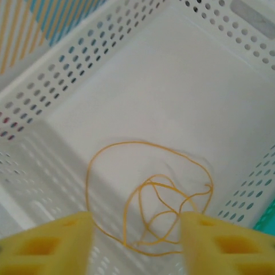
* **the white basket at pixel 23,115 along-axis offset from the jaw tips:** 17.8 centimeters
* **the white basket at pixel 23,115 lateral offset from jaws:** left 13.0 centimeters
